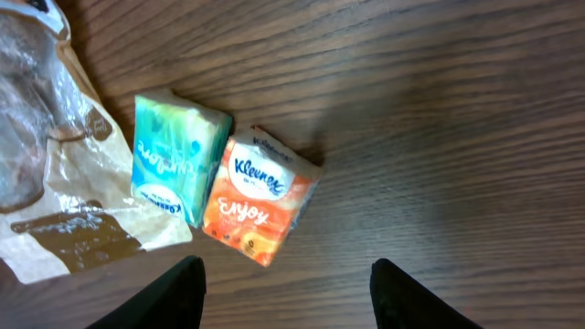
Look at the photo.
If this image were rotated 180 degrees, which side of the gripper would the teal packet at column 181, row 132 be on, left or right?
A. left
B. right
B. right
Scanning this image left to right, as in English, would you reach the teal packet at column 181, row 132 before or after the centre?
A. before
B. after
A. before
